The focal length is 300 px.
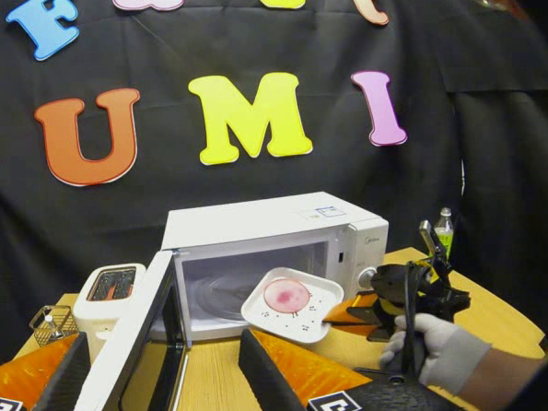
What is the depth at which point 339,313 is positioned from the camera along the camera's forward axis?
15.10 inches

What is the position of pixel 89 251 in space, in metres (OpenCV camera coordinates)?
(-0.480, 0.141, 0.659)

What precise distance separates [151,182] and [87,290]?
388 mm

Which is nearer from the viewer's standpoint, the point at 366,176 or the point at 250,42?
the point at 250,42

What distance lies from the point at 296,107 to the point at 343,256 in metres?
0.529

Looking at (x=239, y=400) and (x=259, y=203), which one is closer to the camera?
(x=239, y=400)

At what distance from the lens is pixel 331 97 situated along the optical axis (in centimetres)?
85.9

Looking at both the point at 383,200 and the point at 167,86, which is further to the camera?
the point at 383,200

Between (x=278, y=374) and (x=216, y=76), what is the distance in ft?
2.652

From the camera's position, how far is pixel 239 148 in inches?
31.03

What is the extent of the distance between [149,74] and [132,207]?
0.419 meters

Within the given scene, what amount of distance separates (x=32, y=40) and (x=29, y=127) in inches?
12.80

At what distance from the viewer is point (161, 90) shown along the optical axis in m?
0.687

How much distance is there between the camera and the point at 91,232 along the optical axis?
2.152ft

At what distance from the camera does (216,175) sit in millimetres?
774

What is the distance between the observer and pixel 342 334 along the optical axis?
1.673 feet

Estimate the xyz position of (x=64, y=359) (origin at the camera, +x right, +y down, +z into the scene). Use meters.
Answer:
(-0.081, 0.077, 0.085)

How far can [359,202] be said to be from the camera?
0.917 meters

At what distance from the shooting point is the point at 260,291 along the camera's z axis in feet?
1.460

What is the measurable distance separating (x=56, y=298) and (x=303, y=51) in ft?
3.800

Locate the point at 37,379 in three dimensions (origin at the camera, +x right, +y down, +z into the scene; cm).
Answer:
(-8.1, 7.8, 6.5)
